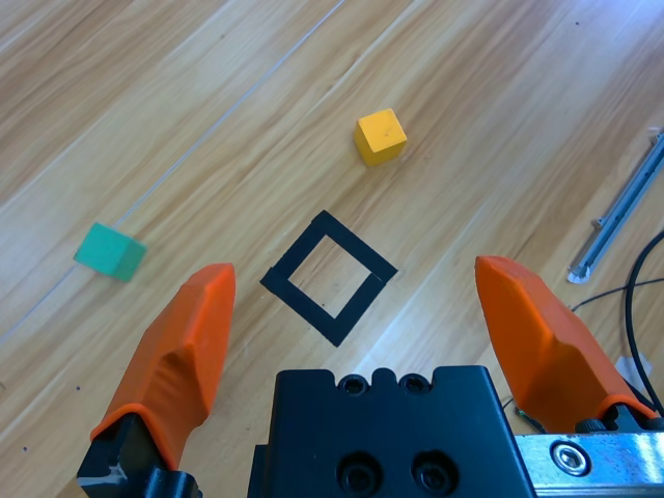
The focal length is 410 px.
Question: If this photo were flipped top-to-bottom, which side of the square would the green cube @ (109, 252) be on: right or left?
Answer: left

Question: The green cube @ (109, 252) lands on which side, left or right, if the image is flipped top-to-bottom?
Answer: left

Question: A case fits the yellow cube @ (380, 136) snugly. Would there be room to spare if the square were put in it instead?
Answer: no

Question: Which of the yellow cube @ (380, 136) or the green cube @ (109, 252) has the larger y coordinate if y increases upward in the image?
Answer: the yellow cube

